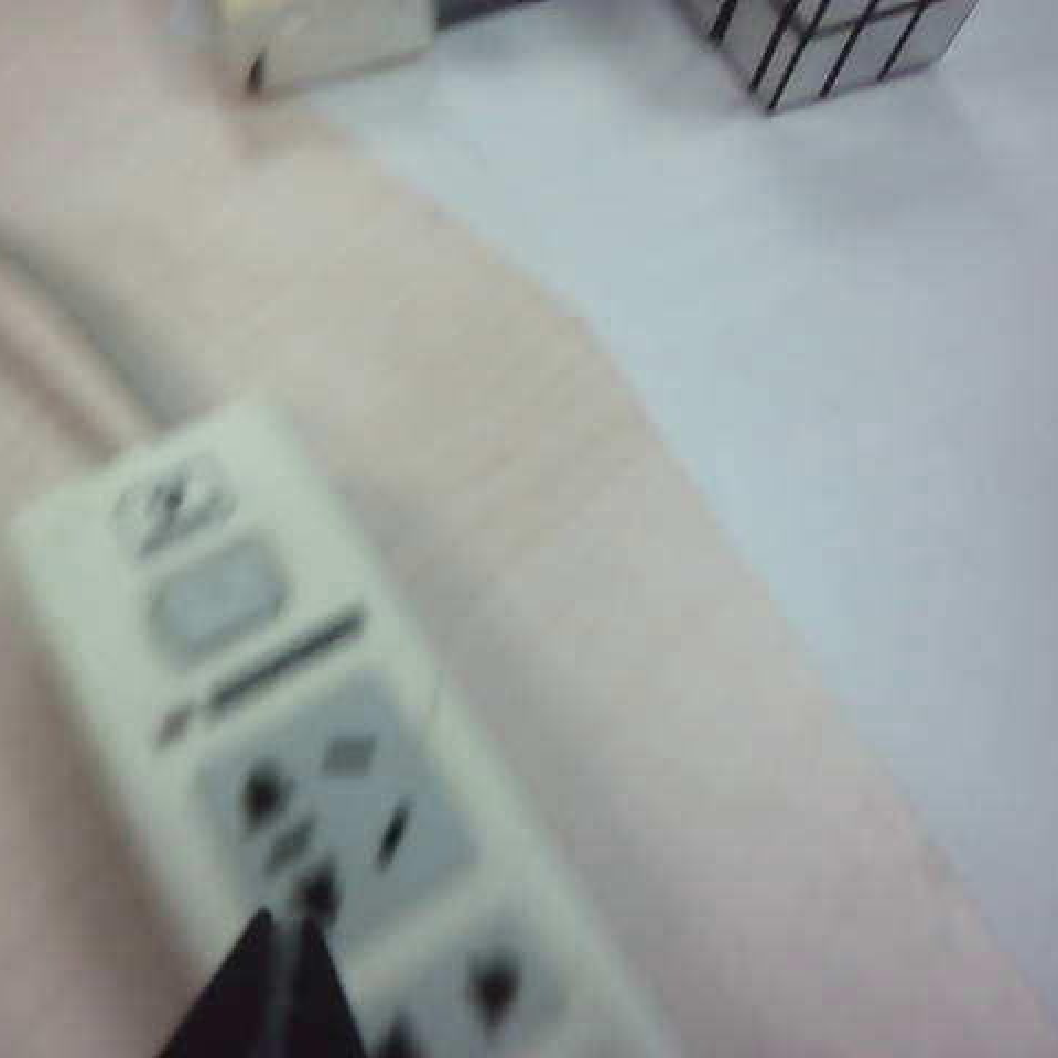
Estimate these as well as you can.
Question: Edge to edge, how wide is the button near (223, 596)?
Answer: About 1.5 centimeters, judging by the image.

